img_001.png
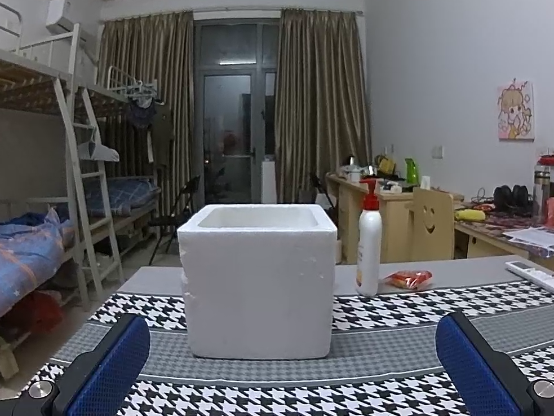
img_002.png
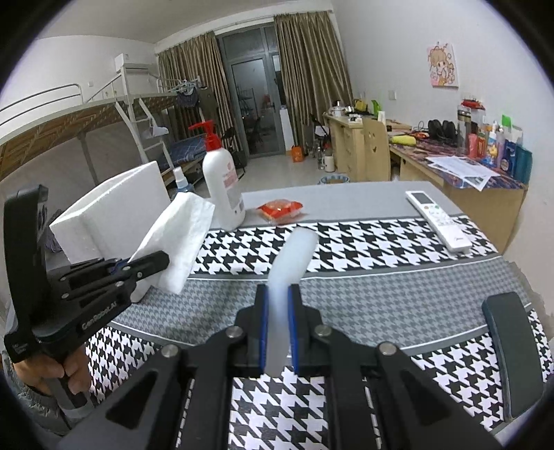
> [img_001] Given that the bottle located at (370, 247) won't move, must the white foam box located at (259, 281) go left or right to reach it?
Right
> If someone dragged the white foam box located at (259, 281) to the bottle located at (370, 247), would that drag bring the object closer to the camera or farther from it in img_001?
Farther
